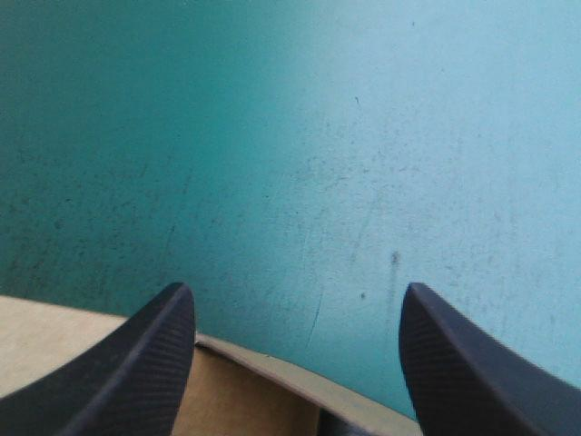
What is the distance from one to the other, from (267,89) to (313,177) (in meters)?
0.102

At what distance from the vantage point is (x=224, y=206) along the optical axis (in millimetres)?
396

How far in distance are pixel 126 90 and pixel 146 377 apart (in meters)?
0.423

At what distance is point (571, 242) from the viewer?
12.81 inches

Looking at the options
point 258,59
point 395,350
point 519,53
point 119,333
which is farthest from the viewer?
point 258,59

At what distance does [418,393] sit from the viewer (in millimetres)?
106

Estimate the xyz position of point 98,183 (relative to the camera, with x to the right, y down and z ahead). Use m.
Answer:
(-0.183, -0.013, 0.432)

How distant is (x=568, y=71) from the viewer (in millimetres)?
364

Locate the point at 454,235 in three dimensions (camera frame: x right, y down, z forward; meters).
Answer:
(0.126, 0.030, 0.345)

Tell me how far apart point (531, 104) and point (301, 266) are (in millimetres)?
226

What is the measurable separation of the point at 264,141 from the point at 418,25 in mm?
174

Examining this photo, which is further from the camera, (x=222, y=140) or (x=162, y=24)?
(x=162, y=24)

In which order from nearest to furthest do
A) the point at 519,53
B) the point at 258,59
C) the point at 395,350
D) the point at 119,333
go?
the point at 119,333, the point at 395,350, the point at 519,53, the point at 258,59

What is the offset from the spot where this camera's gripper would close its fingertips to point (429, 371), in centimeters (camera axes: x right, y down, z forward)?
(2.9, 0.6, -2.3)

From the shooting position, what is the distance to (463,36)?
1.302 ft

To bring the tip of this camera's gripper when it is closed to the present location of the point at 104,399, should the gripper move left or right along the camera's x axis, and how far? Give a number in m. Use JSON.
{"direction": "left", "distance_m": 0.030}

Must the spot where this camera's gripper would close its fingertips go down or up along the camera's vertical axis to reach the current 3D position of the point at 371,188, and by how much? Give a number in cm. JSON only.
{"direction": "up", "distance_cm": 3.9}

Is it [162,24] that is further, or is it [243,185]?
[162,24]

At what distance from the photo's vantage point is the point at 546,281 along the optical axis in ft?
1.053

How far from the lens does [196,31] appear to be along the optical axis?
46.6cm

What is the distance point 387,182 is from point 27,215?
0.342 meters

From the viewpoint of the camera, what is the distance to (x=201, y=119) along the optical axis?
43.1cm

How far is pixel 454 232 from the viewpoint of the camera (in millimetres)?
345

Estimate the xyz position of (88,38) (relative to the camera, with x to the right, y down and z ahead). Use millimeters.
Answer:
(-220, -173, 494)

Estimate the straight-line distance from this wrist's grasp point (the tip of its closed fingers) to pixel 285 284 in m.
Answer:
0.242

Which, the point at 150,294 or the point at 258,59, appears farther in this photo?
the point at 258,59

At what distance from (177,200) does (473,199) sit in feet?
0.825
